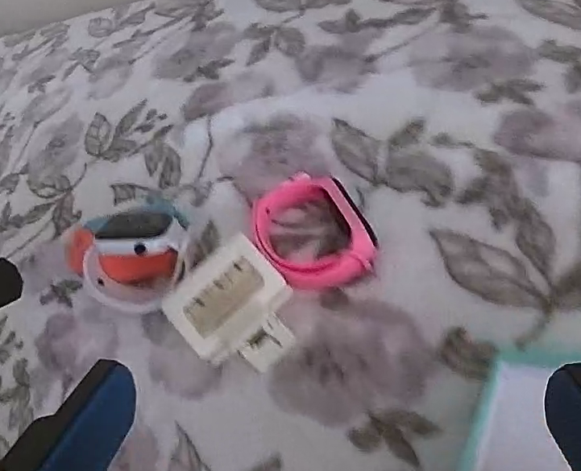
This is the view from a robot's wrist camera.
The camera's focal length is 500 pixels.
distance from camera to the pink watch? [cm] 24.4
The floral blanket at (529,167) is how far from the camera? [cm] 21.3
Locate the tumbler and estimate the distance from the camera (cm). not in view
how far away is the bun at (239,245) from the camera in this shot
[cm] not in frame
